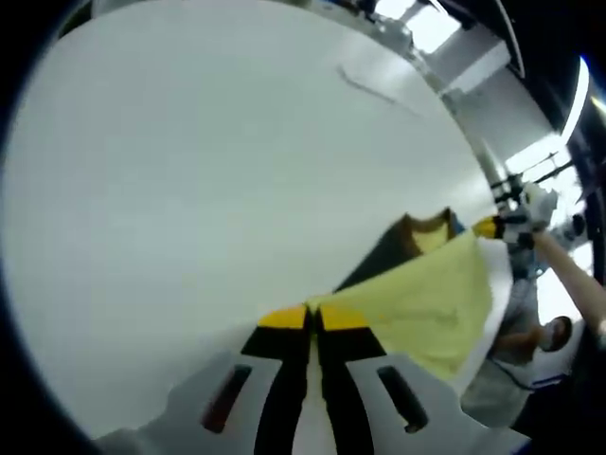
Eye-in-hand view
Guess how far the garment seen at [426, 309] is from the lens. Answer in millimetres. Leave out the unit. 163
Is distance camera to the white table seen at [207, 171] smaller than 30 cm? yes
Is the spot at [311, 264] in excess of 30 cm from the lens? no
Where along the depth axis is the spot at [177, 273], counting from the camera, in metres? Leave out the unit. 0.095
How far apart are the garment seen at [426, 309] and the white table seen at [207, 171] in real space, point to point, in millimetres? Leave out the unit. 226
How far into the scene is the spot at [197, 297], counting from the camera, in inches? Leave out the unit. 3.8
